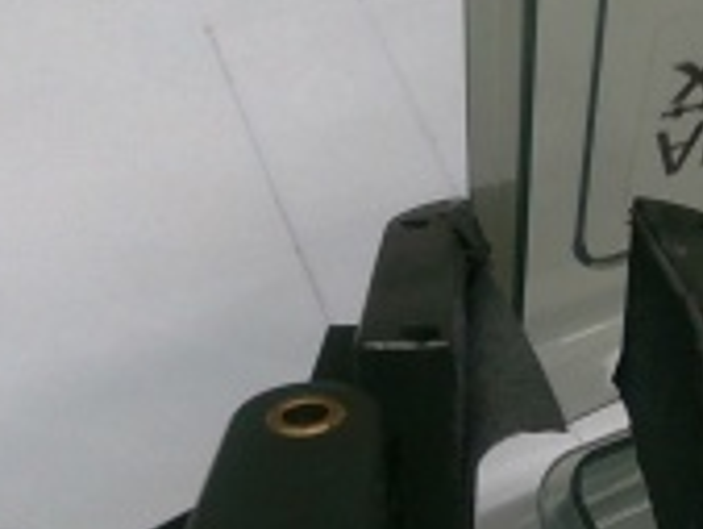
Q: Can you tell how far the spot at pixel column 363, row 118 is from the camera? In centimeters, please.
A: ~17.3 cm
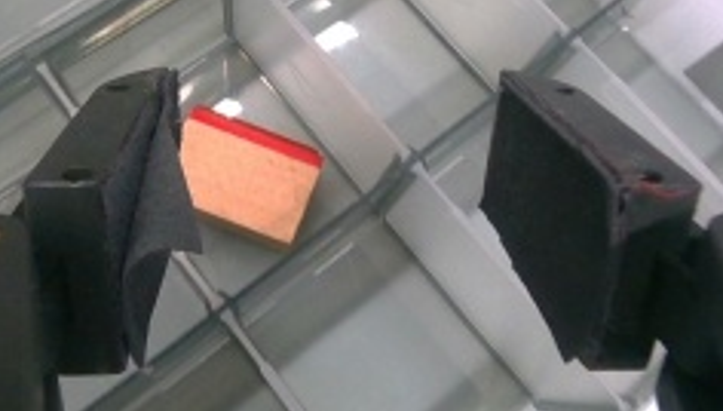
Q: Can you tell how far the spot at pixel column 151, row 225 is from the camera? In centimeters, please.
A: ~9.2 cm
